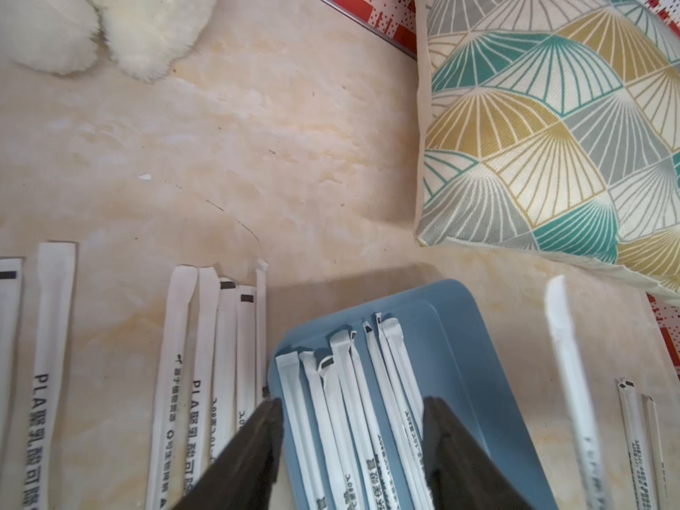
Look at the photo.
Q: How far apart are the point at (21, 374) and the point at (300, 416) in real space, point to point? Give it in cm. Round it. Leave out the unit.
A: 15
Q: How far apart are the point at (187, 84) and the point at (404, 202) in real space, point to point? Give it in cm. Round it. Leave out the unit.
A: 23
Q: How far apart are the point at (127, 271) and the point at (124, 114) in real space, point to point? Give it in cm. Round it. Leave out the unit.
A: 11
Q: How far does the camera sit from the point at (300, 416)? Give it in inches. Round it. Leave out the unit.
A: 8
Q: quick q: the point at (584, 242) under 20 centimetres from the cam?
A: no
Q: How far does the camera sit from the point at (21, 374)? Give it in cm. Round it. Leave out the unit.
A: 15
